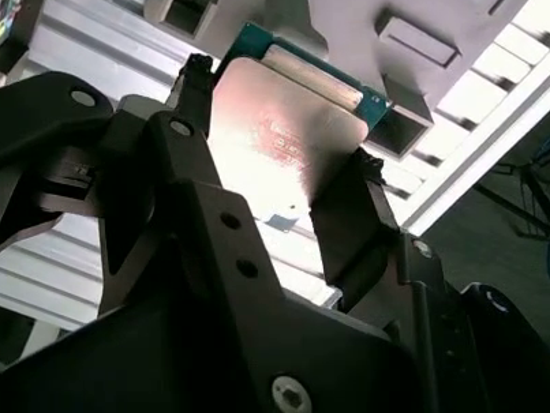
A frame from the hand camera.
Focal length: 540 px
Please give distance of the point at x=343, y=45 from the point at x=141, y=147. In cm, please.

29.3 centimeters

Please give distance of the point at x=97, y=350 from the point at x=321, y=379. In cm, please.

2.8 centimeters

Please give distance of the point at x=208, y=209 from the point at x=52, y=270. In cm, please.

49.8 centimeters

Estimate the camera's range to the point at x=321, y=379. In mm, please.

69 millimeters

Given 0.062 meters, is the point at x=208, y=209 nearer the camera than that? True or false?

false

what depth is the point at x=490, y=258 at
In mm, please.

1695 millimeters

